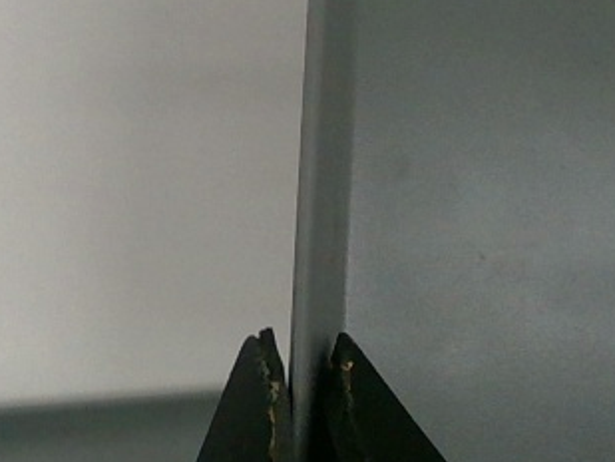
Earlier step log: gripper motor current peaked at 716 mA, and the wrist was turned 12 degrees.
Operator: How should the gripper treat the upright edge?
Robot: Keep a finger on each side of it and close gently so the surface isn't scratched.
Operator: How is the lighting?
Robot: Dim, and brighter on the left.
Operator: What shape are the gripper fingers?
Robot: They are wedge-shaped, narrowing to blunt, worn tips.
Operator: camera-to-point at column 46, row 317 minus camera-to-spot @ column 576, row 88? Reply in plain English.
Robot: Close to 10.5 centimetres.
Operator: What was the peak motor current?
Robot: 716 mA
